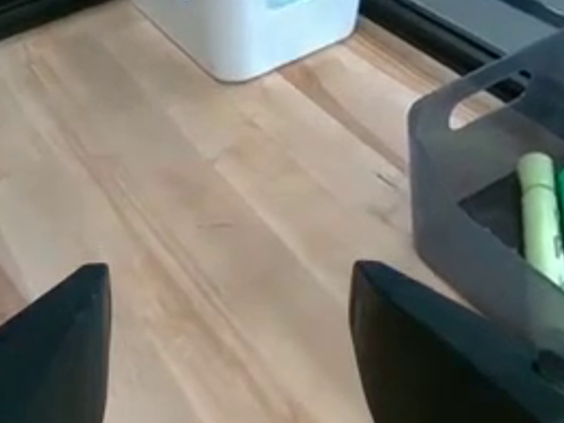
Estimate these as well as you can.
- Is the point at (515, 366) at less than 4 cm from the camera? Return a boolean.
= false
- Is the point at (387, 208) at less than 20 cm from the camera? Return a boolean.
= false
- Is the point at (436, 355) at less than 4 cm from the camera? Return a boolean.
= false
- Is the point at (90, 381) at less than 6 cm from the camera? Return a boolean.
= false
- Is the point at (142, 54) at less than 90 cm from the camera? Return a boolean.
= true
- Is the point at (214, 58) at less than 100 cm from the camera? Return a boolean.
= true
